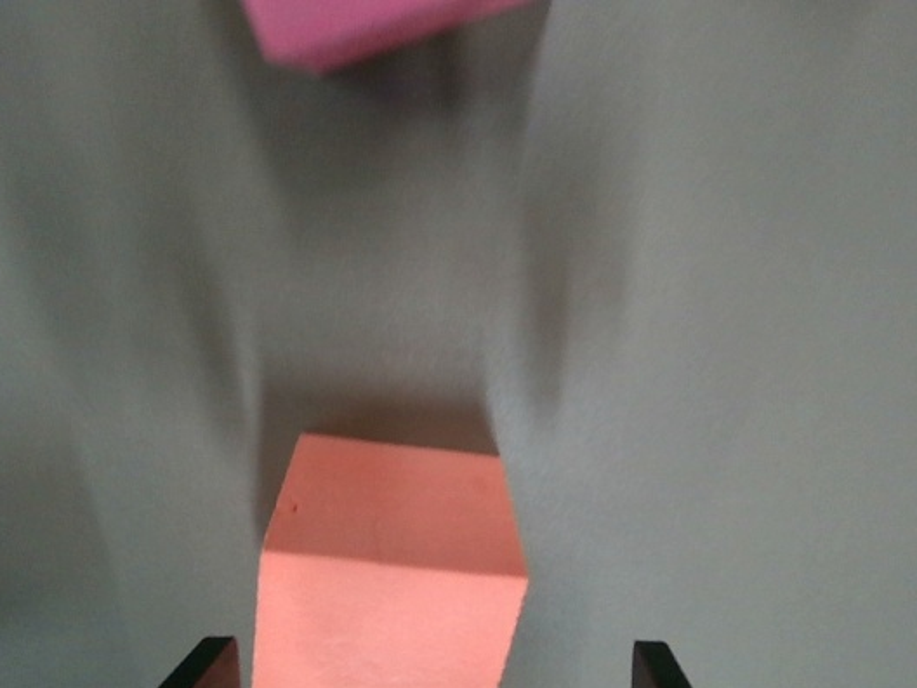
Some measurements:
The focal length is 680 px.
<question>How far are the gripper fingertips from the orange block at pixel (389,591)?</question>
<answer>The fingertips are 28mm from the orange block at pixel (389,591).</answer>
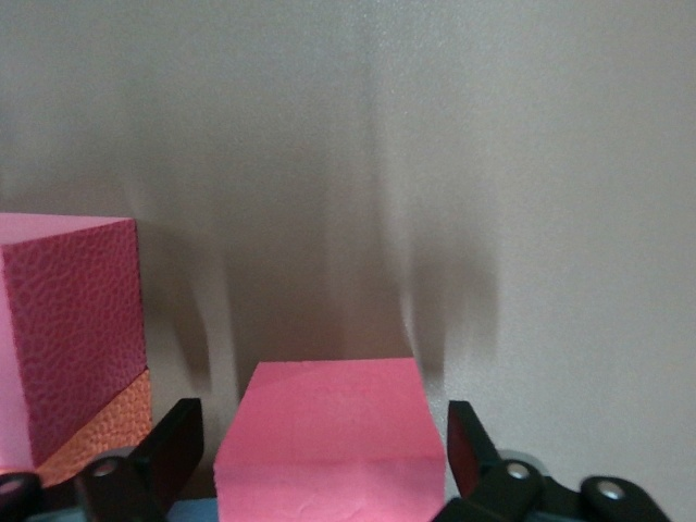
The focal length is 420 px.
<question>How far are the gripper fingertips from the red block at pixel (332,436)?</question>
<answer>The fingertips are 50mm from the red block at pixel (332,436).</answer>
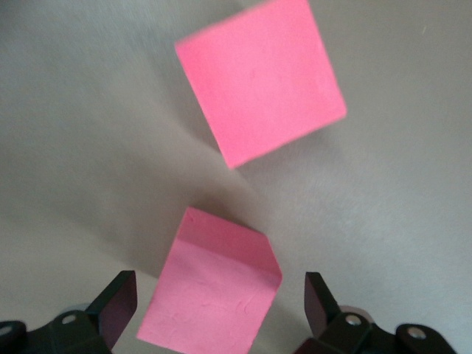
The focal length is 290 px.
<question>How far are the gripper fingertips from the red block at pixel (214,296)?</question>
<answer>The fingertips are 19mm from the red block at pixel (214,296).</answer>
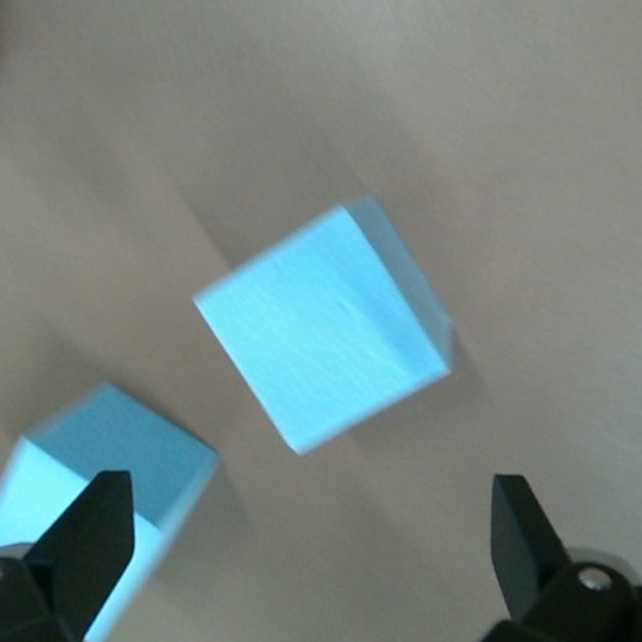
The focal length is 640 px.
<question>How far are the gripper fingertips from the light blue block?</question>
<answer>The fingertips are 124mm from the light blue block.</answer>
